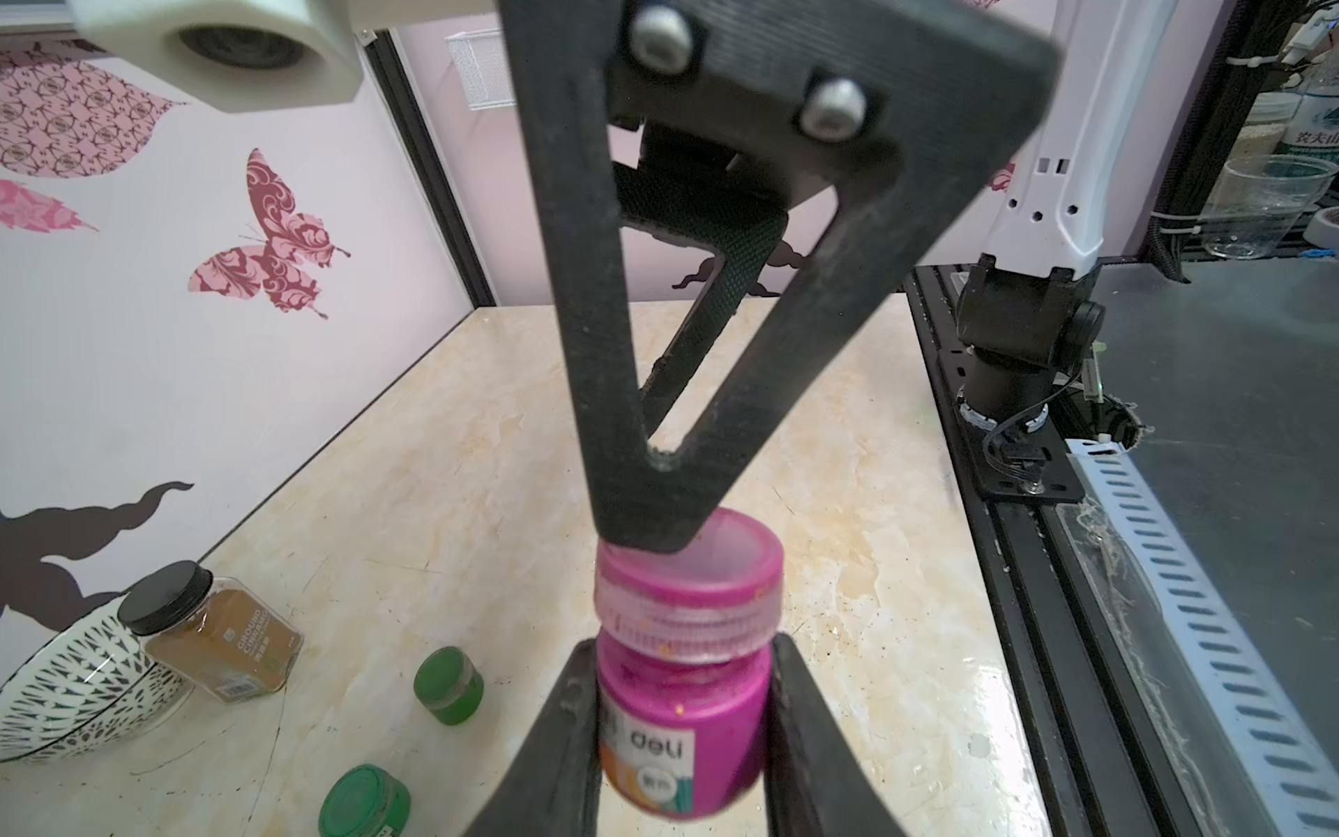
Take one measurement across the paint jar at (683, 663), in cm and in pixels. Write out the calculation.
Physical size ~ 2.9 cm
Edge pixels: (597, 661), (770, 665)
Apparent size = sqrt((770 - 597)**2 + (665 - 661)**2) = 173 px
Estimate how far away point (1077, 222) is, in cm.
31.6
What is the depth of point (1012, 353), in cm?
37.2
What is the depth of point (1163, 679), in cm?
27.1
